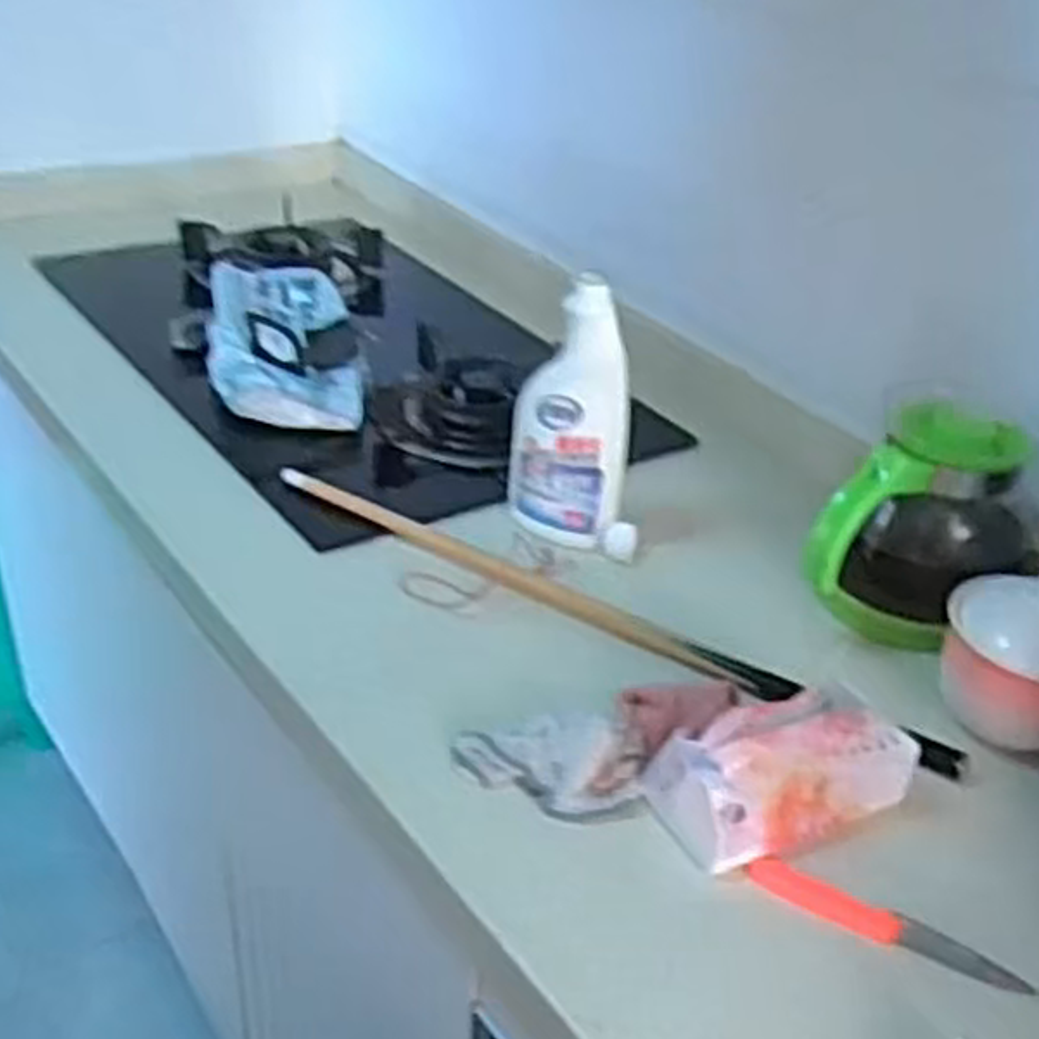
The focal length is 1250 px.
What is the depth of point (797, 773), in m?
0.774
